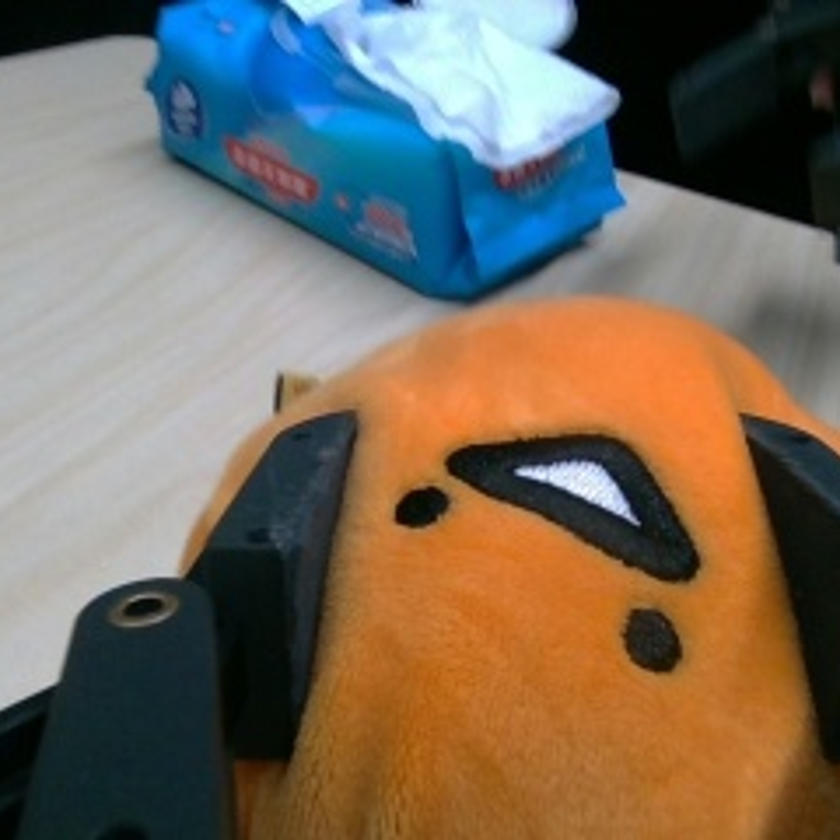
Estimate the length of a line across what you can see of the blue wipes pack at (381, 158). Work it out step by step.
Actual size ≈ 22.0 cm
Opposite edges: (149, 77), (585, 230)
Apparent size = √((585 − 149)² + (230 − 77)²) = 462 px
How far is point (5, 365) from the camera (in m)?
0.25
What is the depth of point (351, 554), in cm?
7.3
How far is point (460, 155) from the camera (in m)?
0.28
